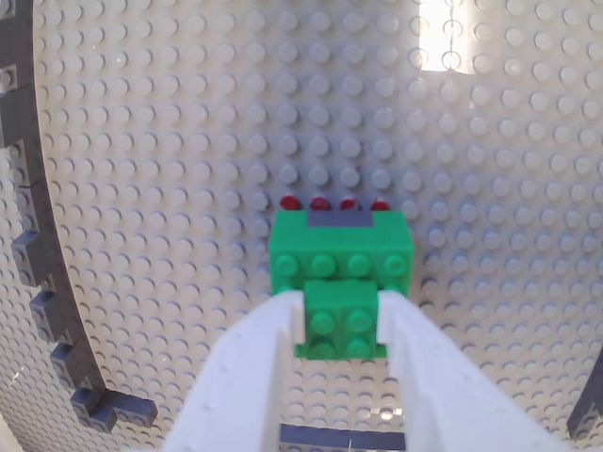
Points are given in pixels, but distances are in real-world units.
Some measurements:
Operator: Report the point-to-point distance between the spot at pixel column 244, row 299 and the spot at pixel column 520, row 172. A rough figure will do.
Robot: 4 inches.
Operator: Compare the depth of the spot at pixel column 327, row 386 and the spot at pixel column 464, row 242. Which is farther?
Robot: The spot at pixel column 327, row 386.
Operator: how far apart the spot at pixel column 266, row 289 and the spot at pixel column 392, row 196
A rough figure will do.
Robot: 2 inches.
